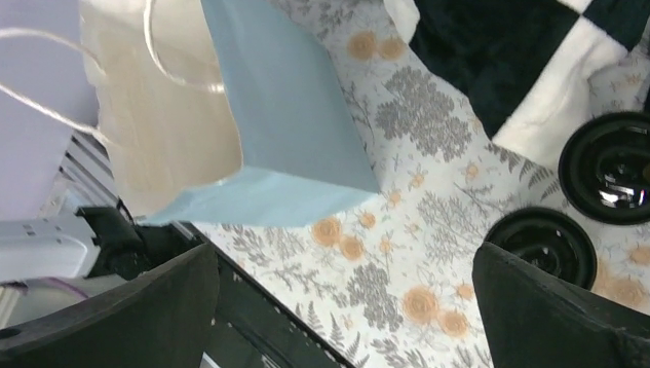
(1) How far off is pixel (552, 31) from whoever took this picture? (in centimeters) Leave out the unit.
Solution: 36.2
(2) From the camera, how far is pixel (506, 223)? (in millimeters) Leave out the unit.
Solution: 360
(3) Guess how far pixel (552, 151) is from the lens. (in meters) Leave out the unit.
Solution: 0.430
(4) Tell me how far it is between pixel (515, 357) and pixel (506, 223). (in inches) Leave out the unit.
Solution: 10.8
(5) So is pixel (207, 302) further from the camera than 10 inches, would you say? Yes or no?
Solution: no
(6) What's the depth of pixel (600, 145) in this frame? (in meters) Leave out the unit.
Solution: 0.328
